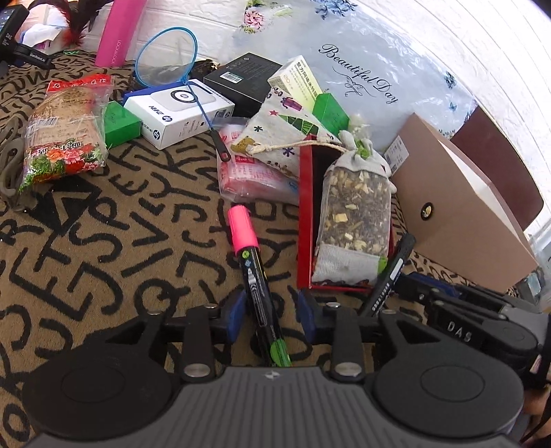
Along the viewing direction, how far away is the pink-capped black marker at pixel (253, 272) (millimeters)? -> 163mm
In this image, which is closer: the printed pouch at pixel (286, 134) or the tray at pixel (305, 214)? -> the tray
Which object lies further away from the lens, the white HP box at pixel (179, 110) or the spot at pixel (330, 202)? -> the white HP box at pixel (179, 110)
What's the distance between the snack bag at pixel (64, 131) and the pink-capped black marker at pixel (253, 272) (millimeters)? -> 186mm
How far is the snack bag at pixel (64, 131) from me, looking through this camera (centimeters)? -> 13.9cm
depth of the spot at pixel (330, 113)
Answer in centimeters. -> 29.7cm
